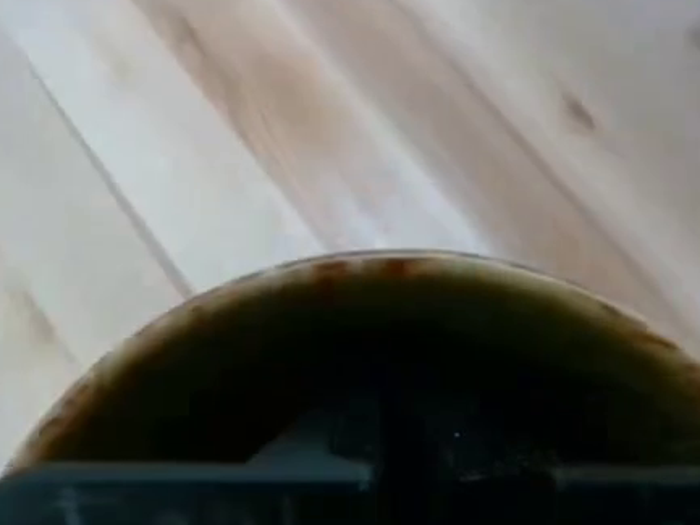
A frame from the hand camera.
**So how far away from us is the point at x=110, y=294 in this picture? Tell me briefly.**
It's roughly 0.165 metres from the lens.

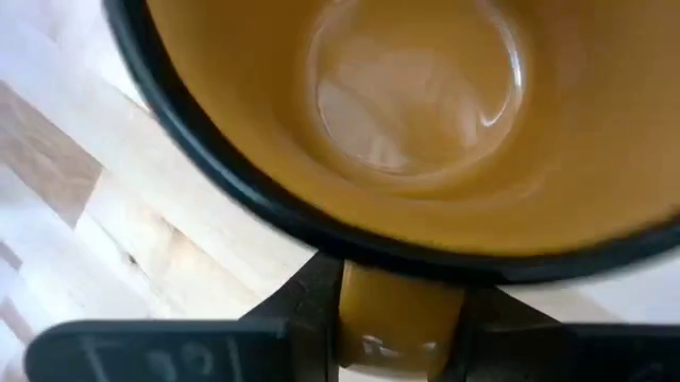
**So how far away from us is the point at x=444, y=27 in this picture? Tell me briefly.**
It's roughly 0.129 metres from the lens.

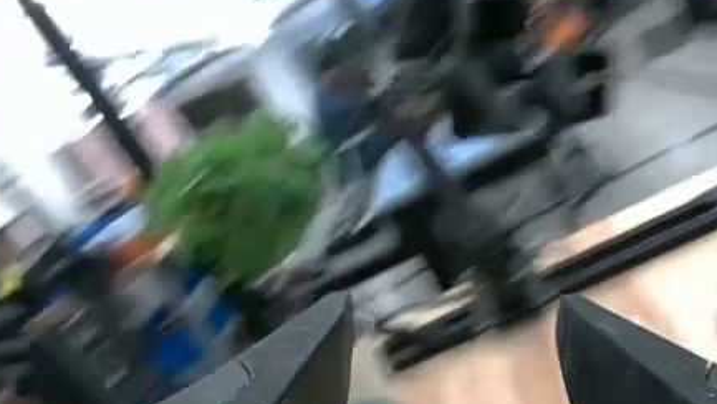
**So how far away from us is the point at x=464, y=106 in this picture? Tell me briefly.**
It's roughly 0.429 metres from the lens.

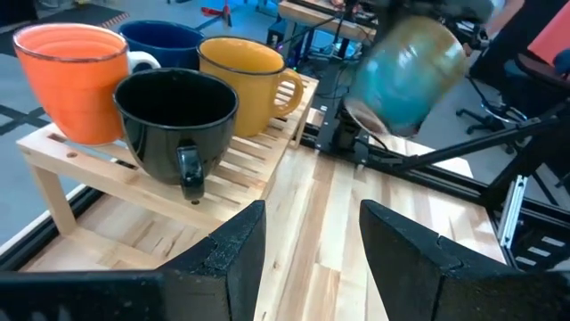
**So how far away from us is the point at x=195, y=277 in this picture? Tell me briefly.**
It's roughly 0.045 metres from the lens.

